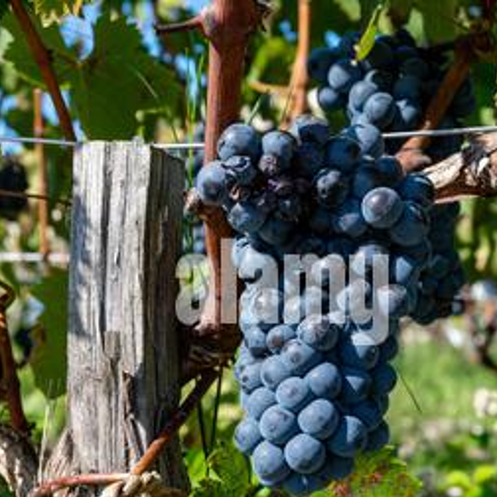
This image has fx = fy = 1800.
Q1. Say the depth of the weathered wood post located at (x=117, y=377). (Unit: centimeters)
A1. 83.2 centimeters

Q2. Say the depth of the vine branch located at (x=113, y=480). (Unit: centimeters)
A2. 81.6 centimeters

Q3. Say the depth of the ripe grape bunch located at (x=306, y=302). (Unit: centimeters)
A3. 77.6 centimeters

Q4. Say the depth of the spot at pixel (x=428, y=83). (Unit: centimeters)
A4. 97.0 centimeters

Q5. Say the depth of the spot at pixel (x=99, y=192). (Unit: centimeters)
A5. 82.8 centimeters

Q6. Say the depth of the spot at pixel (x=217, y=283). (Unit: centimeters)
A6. 84.7 centimeters

